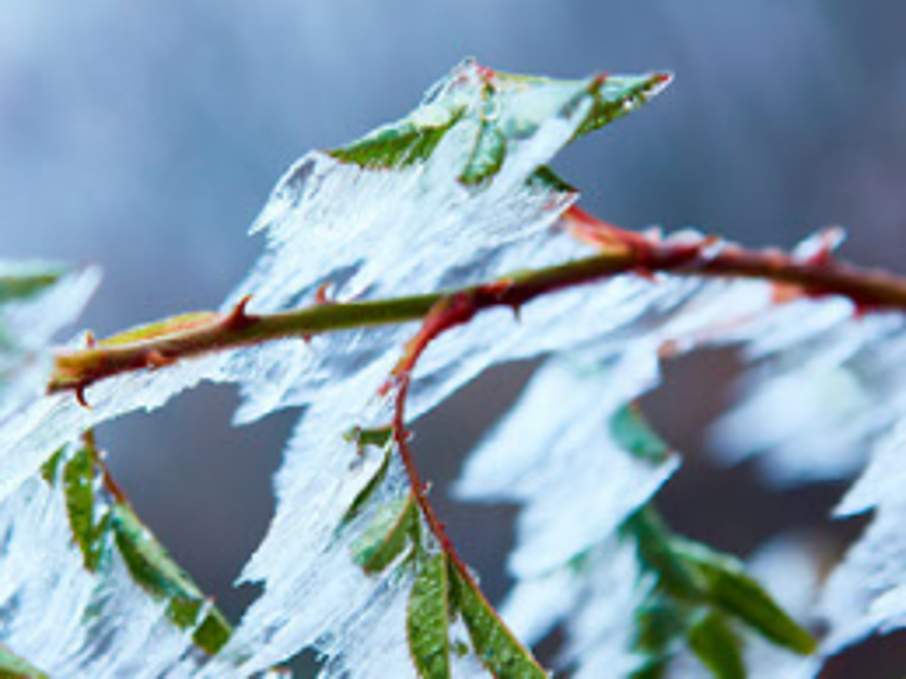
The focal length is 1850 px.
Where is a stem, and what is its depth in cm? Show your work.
Pixel: (404, 386)
Endpoints: (442, 299), (480, 596)
Apparent size = √((480 - 442)² + (596 - 299)²) = 299 px
Real size ≈ 3.0 cm
Depth = focal length · real size / apparent size = 1850 · 3.0 / 299 = 18.6 cm
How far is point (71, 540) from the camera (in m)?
0.19
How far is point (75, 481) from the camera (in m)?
0.19
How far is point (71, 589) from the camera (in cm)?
19.5
